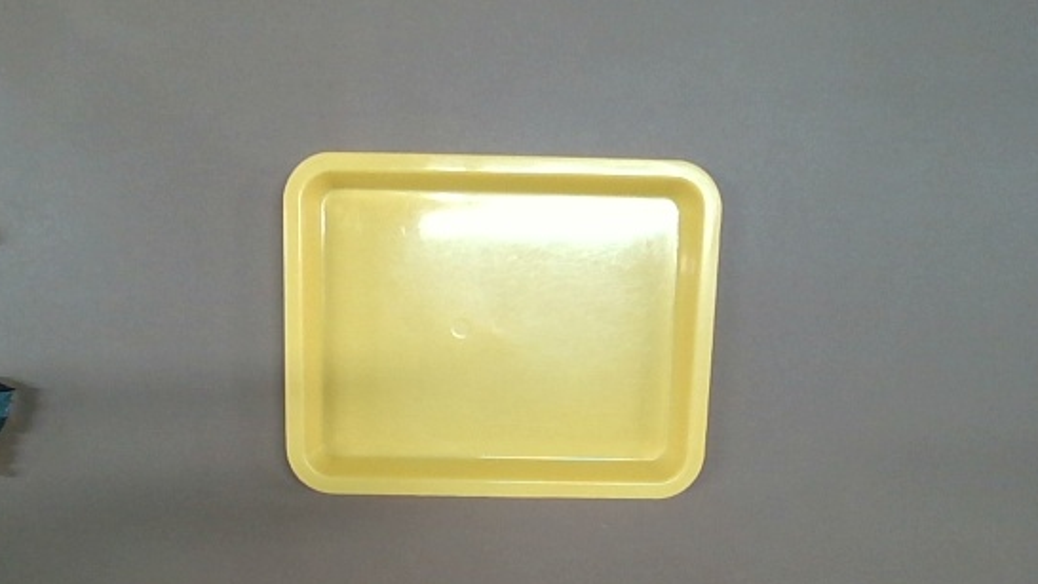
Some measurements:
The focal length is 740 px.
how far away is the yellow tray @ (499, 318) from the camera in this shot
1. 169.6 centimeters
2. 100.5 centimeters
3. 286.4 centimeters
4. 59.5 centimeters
4.
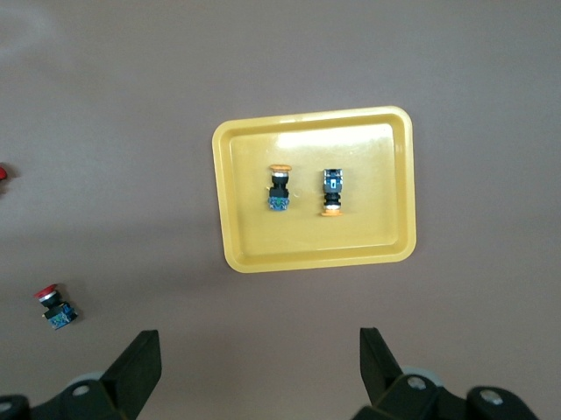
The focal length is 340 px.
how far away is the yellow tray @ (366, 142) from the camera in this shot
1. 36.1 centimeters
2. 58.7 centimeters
2.
